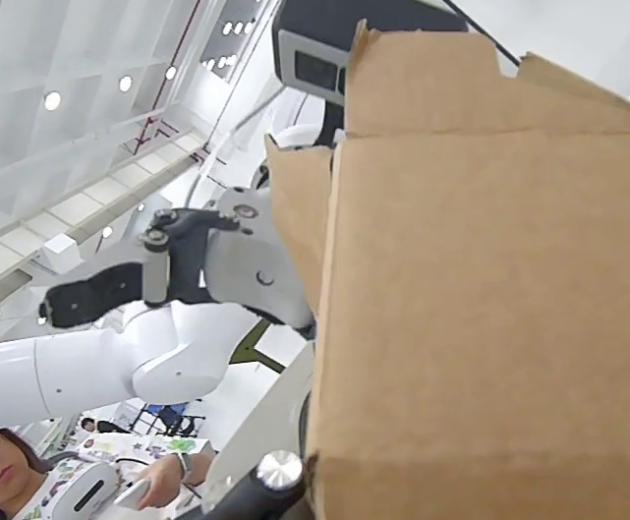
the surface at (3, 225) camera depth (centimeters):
556.4
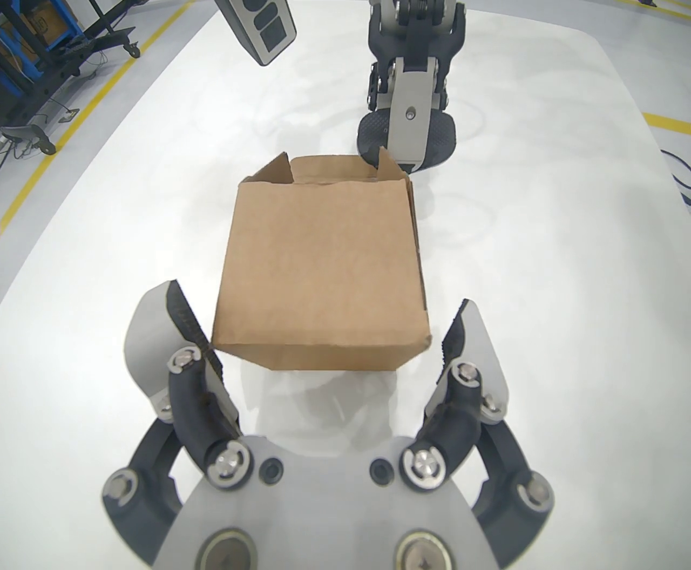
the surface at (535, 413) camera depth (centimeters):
14.8
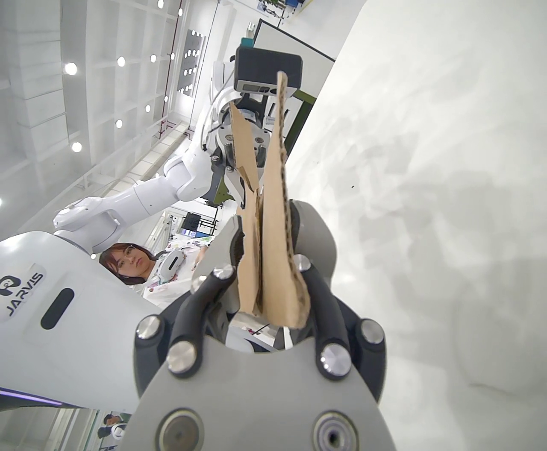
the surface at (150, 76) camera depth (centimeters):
513.0
